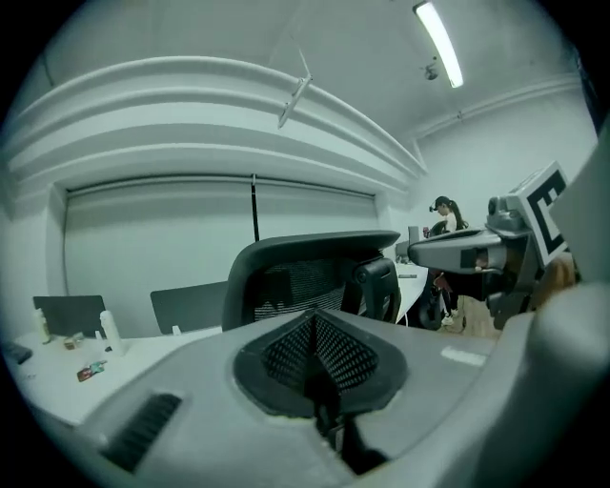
the spot at column 369, row 213 depth value: 1.829 m
larger camera distance the spot at column 326, row 179 or the spot at column 365, row 196: the spot at column 365, row 196
camera depth of the spot at column 242, row 213: 1.019 m
the spot at column 256, row 218 z distance from camera: 1.067 m
